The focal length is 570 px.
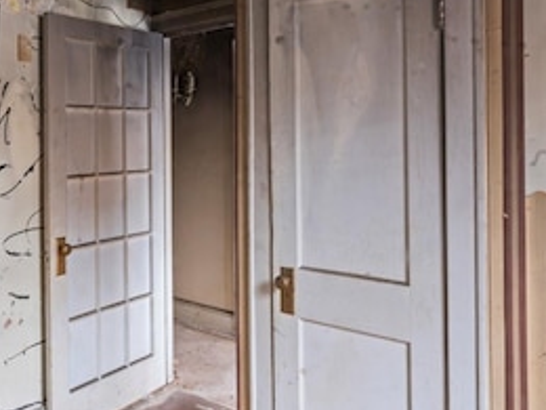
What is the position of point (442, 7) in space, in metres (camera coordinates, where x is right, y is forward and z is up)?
(0.51, 1.86, 0.63)

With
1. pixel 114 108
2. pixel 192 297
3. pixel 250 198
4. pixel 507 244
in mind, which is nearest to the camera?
pixel 507 244

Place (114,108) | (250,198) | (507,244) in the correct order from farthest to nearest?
(114,108), (250,198), (507,244)

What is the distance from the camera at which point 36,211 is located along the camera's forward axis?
2.50 meters

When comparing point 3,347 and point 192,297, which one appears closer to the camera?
point 3,347

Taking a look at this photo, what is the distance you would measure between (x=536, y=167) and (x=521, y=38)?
385 mm

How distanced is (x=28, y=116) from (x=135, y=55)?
73 centimetres

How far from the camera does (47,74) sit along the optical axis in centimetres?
239

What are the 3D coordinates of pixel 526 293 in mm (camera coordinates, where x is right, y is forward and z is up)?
(718, 1950, -243)

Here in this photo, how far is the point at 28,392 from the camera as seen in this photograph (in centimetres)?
255

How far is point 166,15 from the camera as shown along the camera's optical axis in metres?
2.95

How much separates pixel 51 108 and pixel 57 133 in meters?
0.12

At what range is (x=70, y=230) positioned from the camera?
2598 millimetres

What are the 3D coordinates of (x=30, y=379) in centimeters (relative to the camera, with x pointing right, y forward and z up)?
(-113, 256, -80)

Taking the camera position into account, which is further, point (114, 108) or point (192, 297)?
point (192, 297)

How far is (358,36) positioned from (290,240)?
0.77 meters

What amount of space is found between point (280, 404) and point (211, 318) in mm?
2057

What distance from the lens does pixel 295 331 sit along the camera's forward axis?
2.26 meters

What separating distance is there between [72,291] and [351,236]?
4.48 feet

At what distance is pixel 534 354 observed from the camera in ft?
6.47

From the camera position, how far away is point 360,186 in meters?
2.06

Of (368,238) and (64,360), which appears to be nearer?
(368,238)

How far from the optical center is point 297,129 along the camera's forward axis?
2146 millimetres
